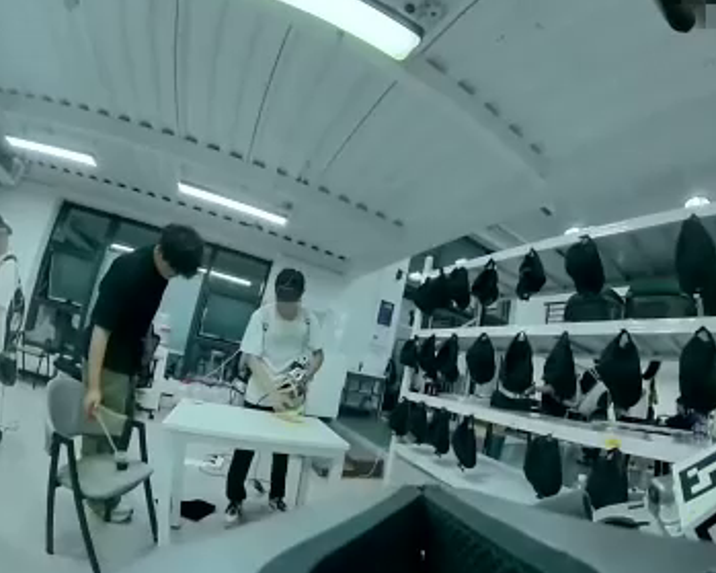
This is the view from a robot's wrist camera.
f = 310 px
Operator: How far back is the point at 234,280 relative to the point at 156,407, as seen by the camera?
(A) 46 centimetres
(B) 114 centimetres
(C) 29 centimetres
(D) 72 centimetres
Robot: B
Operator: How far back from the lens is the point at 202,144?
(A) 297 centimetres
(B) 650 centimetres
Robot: A
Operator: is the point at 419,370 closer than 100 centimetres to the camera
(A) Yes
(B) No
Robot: B
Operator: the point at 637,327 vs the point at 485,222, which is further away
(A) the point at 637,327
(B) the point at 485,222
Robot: B
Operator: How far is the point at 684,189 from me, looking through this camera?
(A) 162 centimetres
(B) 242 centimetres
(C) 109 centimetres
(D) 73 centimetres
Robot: A
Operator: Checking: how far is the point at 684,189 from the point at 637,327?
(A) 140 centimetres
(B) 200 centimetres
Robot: B
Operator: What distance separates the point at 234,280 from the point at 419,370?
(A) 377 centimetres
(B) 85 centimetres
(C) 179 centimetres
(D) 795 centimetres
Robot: A
